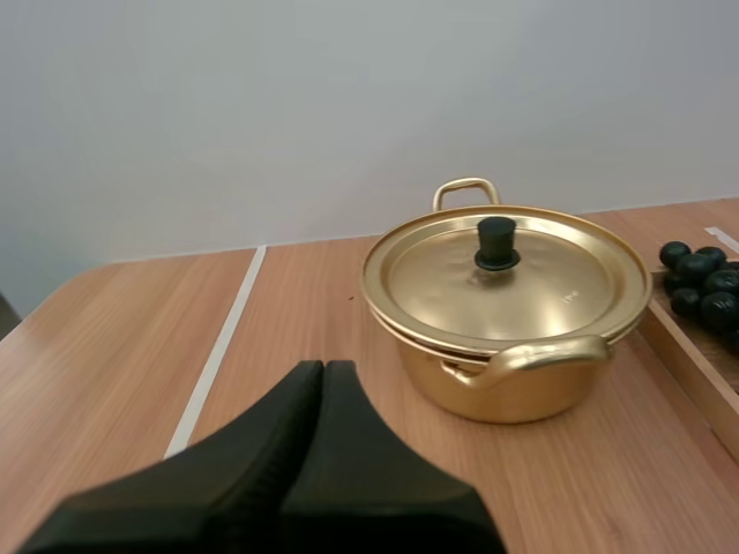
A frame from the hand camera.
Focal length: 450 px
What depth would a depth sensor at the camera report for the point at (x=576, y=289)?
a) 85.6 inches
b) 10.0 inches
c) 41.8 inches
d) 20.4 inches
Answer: b
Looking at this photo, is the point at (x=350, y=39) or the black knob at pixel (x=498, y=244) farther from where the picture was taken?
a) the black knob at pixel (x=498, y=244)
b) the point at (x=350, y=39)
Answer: b
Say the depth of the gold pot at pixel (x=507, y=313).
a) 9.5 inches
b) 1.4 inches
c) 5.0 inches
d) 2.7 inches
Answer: a
